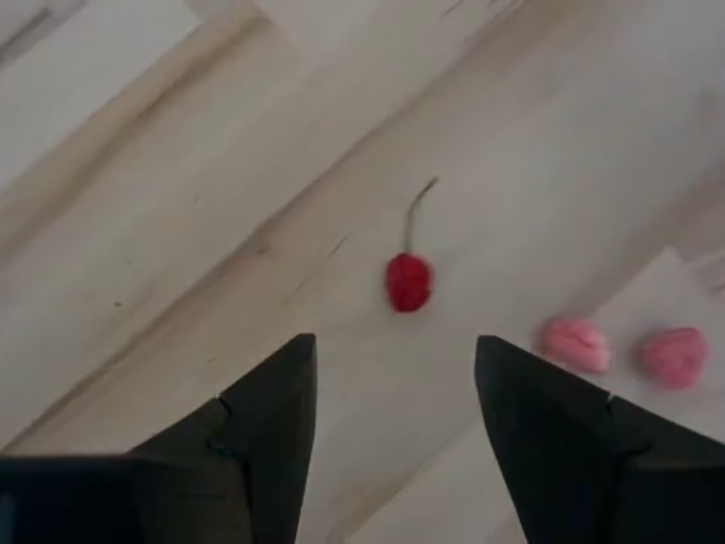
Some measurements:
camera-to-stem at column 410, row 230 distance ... 23.6 centimetres
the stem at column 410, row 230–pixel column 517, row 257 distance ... 5.4 centimetres
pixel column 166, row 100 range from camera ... 22.8 centimetres
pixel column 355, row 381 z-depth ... 23.1 centimetres
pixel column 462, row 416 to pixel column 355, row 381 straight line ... 5.4 centimetres
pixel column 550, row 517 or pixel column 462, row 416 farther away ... Pixel column 462, row 416
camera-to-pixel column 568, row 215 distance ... 24.2 centimetres
